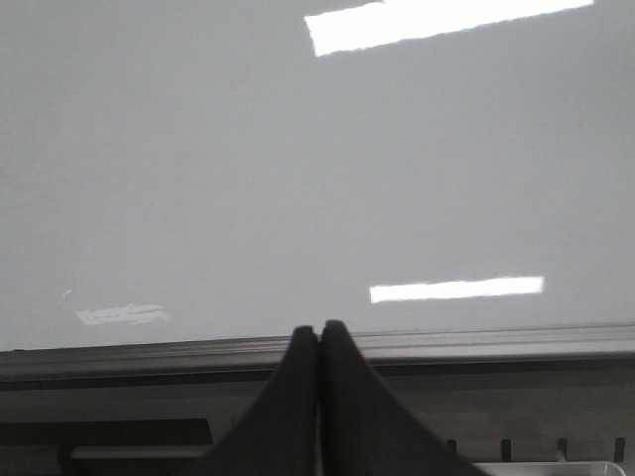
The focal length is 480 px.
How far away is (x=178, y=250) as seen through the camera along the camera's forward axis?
0.35 meters

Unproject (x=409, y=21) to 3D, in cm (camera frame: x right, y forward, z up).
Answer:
(6.2, 34.8, 14.7)

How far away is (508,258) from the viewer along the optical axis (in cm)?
30.8

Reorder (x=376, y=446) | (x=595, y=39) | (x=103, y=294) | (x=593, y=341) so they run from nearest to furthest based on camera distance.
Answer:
(x=376, y=446), (x=593, y=341), (x=595, y=39), (x=103, y=294)

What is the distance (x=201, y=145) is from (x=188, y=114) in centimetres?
2.8

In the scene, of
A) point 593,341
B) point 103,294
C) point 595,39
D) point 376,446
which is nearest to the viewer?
point 376,446

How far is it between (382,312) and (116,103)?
0.865 ft

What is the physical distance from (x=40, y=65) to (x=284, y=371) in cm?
42.5

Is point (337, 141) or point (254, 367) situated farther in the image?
point (337, 141)

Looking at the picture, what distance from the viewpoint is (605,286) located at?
295mm

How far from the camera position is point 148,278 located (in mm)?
354

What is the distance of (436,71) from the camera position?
33.9 centimetres

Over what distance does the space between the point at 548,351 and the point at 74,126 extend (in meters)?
0.38

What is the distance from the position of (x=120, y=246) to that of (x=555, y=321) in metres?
0.30

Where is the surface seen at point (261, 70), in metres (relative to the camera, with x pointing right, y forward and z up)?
(-0.045, 0.366, 0.118)

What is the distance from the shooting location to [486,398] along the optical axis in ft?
1.14

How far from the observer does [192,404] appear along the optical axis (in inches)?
14.63

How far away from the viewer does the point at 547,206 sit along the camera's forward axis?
30.9cm

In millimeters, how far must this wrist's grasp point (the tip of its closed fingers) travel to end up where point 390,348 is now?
201

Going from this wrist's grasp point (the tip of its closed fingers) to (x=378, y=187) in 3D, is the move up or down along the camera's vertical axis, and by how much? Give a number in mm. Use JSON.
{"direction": "up", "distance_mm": 59}

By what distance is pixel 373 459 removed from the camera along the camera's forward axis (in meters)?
0.06

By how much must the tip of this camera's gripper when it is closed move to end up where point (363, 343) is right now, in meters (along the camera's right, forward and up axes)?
(0.026, 0.195, -0.043)

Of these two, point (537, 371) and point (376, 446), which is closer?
point (376, 446)

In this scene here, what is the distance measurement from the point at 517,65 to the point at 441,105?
5.6cm

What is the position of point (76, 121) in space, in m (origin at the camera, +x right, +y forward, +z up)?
(-0.196, 0.393, 0.085)

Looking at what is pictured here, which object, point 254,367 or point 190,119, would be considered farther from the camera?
point 190,119

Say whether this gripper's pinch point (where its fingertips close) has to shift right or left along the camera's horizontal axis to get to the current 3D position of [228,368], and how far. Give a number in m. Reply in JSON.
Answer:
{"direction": "left", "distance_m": 0.063}
